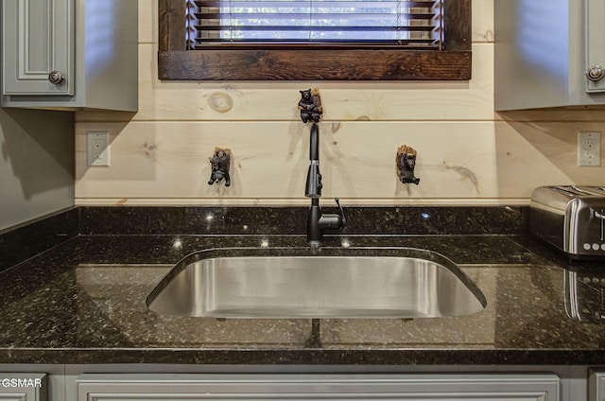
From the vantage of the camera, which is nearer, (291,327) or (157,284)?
(291,327)

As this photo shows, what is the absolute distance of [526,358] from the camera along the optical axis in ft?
2.26

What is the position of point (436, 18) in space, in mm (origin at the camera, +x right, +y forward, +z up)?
(433, 1469, 589)

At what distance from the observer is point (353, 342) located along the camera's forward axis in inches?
27.9

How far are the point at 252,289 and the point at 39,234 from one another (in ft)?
1.94

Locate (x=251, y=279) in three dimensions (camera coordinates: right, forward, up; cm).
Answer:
(-14, 127, -22)

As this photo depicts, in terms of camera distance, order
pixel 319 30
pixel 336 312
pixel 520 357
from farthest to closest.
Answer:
pixel 319 30 > pixel 336 312 > pixel 520 357

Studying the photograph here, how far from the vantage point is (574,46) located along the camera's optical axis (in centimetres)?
103

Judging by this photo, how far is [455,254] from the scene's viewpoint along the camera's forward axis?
1.22 meters

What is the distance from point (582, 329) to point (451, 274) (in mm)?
405

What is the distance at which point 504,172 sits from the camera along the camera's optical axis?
1.45 m

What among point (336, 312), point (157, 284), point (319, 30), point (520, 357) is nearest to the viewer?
point (520, 357)

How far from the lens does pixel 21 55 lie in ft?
3.35

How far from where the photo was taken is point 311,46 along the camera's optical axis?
1.47 meters

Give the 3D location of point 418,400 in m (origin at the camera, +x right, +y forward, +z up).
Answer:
(0.18, 0.72, -0.32)

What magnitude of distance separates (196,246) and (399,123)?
733mm

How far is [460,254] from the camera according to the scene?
1.22 metres

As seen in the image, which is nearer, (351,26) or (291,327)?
(291,327)

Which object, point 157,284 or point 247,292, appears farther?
point 247,292

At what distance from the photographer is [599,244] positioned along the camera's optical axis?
1.12 meters

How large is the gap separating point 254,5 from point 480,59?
0.74 metres

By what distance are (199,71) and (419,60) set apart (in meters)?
0.68

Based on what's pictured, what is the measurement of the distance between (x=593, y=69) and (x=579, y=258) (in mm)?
461
